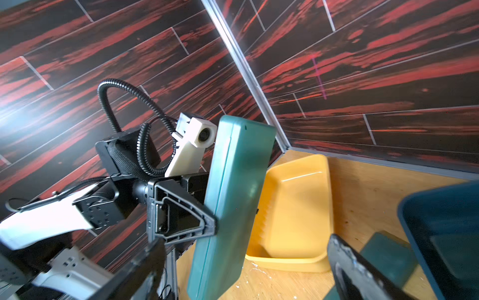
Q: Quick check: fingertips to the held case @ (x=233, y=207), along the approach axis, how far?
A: I'd say 6.6 centimeters.
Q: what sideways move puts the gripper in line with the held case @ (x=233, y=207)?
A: My estimate is 1.5 centimeters to the left.
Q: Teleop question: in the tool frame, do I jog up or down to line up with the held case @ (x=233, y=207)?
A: You'd move down.
